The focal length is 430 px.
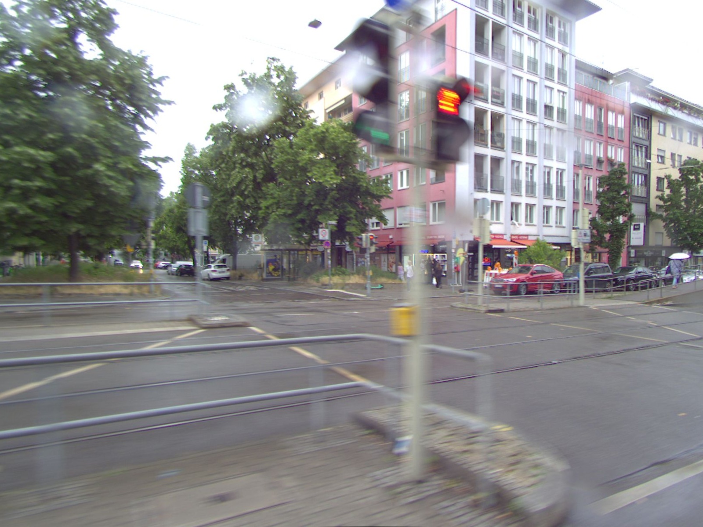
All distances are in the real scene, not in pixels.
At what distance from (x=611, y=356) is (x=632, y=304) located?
10315 mm

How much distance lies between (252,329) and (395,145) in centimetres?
721

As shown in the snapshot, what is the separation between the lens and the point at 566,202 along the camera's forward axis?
34081 millimetres

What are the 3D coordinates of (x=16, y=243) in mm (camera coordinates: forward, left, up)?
(15908, 11749, 694)

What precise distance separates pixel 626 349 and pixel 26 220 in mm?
19381

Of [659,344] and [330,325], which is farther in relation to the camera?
[330,325]

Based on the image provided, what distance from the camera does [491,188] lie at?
98.2 ft

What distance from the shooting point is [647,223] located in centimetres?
4202

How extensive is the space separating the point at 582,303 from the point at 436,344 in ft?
34.2

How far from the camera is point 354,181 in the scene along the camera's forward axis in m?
27.4

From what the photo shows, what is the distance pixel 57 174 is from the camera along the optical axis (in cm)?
1684

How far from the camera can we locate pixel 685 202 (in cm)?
3920

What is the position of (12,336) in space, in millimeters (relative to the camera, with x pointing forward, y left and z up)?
(8236, 6179, -1280)

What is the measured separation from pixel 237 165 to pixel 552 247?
78.5 ft

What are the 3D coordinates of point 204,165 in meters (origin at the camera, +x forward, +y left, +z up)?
(41.63, 13.75, 8.84)

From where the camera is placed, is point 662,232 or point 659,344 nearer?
point 659,344

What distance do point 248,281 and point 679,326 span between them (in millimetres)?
26290

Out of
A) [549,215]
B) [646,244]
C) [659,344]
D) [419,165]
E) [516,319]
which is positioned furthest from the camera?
[646,244]

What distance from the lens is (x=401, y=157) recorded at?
2.90 m

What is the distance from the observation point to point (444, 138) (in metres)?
3.00

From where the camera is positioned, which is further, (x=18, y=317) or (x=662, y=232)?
(x=662, y=232)

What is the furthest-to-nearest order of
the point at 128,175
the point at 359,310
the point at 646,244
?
the point at 646,244 > the point at 128,175 > the point at 359,310

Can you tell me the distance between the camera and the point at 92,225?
18.6m
